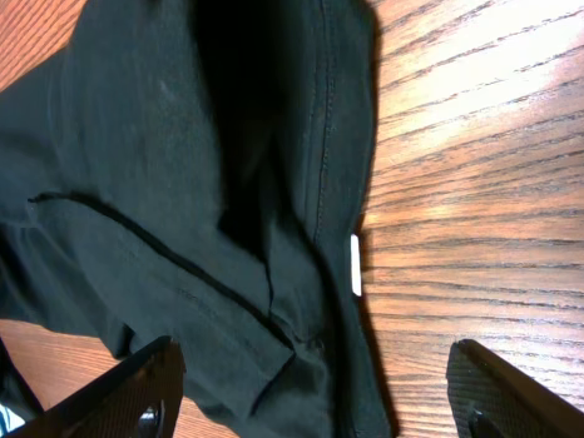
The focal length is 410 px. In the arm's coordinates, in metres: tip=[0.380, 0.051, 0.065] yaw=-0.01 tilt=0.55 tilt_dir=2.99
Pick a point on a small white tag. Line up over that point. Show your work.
Small white tag: pixel (356, 243)
Where the gripper would land: (417, 245)
Offset right in the image ≈ -0.025 m
Offset up in the image ≈ -0.004 m
Image right, in the arm's axes = (cos(yaw), sin(yaw)) = (cos(-0.01), sin(-0.01)) = (1.000, -0.010)
Image up, in the arm's axes = (-sin(yaw), cos(yaw)) = (0.010, 1.000)
Move = offset right × image right + offset up × image up = -0.025 × (1.000, -0.010) + (-0.004) × (0.010, 1.000) = (-0.025, -0.004) m
New position = tip + move = (0.380, 0.051) + (-0.025, -0.004) = (0.355, 0.047) m
Distance to move = √((-0.025)² + (-0.004)²) = 0.025 m
Lined up already (within 0.02 m)? 0.025 ≥ 0.02, so no
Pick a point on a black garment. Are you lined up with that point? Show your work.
Black garment: pixel (158, 168)
Where the gripper would land: (417, 245)
Offset right in the image ≈ -0.096 m
Offset up in the image ≈ 0.025 m
Image right, in the arm's axes = (cos(yaw), sin(yaw)) = (cos(-0.01), sin(-0.01)) = (1.000, -0.010)
Image up, in the arm's axes = (-sin(yaw), cos(yaw)) = (0.010, 1.000)
Move = offset right × image right + offset up × image up = -0.096 × (1.000, -0.010) + 0.025 × (0.010, 1.000) = (-0.096, 0.026) m
New position = tip + move = (0.380, 0.051) + (-0.096, 0.026) = (0.284, 0.077) m
Distance to move = √((-0.096)² + 0.026²) = 0.099 m
Lined up (within 0.02 m)? 0.099 ≥ 0.02, so no
